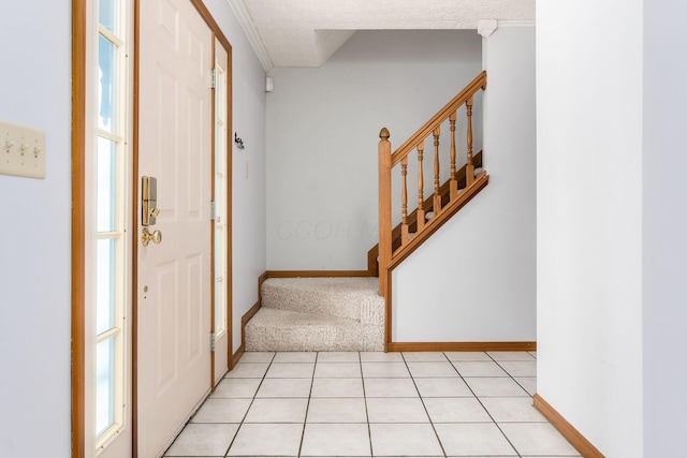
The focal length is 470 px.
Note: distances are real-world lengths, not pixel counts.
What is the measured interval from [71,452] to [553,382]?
200 cm

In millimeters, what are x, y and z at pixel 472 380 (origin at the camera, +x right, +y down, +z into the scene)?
(797, 932, 2908)

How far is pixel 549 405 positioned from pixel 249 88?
2996mm

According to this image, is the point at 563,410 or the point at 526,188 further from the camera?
the point at 526,188

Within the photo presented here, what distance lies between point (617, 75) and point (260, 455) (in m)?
2.02

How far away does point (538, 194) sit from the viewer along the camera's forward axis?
2418mm

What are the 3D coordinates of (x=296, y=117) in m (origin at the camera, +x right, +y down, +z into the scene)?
(-0.45, -1.09, 4.59)

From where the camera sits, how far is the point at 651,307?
53.8 inches

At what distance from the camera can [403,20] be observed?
3.52 metres

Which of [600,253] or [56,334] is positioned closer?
[56,334]

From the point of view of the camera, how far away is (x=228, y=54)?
2992 mm

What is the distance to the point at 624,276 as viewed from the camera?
5.39 feet

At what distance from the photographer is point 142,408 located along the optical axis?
1780 mm

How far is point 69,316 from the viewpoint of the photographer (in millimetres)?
1298

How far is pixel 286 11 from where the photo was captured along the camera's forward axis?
3.30 m

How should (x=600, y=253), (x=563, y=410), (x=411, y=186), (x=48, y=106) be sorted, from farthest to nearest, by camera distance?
(x=411, y=186)
(x=563, y=410)
(x=600, y=253)
(x=48, y=106)

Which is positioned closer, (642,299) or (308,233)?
(642,299)

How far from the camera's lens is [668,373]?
50.8 inches

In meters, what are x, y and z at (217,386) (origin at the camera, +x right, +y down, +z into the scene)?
(-0.75, 0.93, 2.79)

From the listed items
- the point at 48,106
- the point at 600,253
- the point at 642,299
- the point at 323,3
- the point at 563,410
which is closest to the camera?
the point at 48,106

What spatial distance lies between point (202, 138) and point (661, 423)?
2.26 meters

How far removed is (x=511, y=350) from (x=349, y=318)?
1244mm

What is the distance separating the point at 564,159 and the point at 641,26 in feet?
2.27
